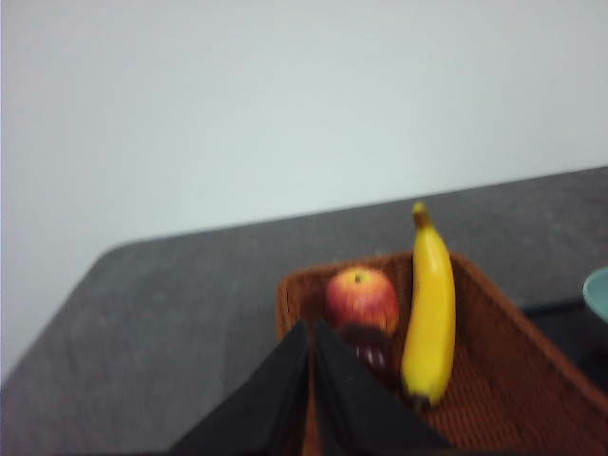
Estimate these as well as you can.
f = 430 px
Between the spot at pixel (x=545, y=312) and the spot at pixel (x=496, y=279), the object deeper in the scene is the spot at pixel (x=496, y=279).
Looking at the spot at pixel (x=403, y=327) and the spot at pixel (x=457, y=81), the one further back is the spot at pixel (x=457, y=81).
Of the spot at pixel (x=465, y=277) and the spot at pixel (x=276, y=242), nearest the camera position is the spot at pixel (x=465, y=277).
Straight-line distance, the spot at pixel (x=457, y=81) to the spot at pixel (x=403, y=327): 18.8 inches.
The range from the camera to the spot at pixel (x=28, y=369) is 18.2 inches.
